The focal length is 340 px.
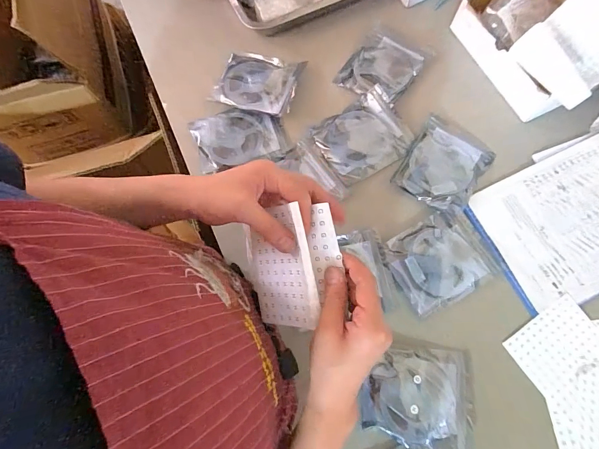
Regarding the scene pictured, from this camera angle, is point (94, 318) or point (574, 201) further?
point (574, 201)

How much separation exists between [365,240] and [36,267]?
0.401 meters

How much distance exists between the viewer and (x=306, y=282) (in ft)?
1.088

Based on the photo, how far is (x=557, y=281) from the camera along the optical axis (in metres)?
0.489

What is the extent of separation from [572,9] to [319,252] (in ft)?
1.813

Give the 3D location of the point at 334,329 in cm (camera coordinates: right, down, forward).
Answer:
(3.2, 9.4, 30.5)

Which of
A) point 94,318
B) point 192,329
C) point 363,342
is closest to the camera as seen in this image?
point 94,318

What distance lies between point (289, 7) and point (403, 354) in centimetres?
62.0

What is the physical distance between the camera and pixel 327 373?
11.90 inches

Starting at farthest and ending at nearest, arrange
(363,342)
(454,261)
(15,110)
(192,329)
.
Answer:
(15,110) > (454,261) > (363,342) > (192,329)

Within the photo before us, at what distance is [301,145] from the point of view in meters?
0.572

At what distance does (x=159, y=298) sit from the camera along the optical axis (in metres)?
0.245

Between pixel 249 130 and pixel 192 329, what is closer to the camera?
pixel 192 329

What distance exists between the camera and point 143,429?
192 millimetres

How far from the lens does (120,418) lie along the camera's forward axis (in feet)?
0.612

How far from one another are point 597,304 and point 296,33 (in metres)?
0.686

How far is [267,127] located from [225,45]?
0.247 meters

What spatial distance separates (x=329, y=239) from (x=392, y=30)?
0.501 m

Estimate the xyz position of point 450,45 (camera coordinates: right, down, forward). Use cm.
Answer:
(27.7, -32.6, 61.0)

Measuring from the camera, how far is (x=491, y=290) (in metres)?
0.486

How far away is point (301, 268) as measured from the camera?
33.5cm

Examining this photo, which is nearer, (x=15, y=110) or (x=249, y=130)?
(x=249, y=130)

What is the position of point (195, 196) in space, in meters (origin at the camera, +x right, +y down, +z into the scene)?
(-0.098, -0.026, 0.329)
